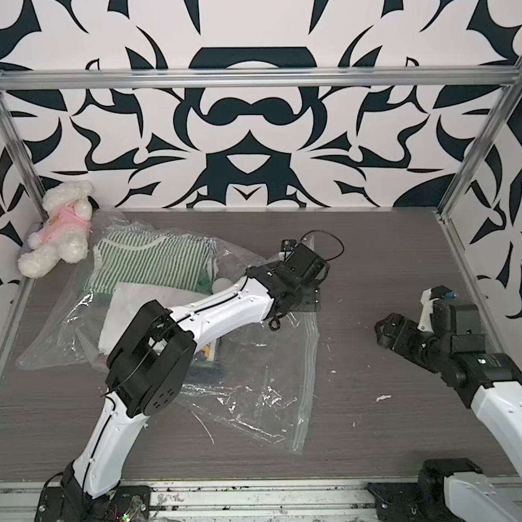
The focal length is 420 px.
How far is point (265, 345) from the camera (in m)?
0.951
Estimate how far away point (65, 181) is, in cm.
118.0
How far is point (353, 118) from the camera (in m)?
1.051
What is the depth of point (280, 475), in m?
0.796
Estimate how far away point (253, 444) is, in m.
0.824
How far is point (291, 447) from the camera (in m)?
0.789
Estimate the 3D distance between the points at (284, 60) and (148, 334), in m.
0.701
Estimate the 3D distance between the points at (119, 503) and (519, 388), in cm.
66.2
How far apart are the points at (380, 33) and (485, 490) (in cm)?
85.2
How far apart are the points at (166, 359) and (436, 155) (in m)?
0.960
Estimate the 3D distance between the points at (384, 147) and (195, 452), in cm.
87.5
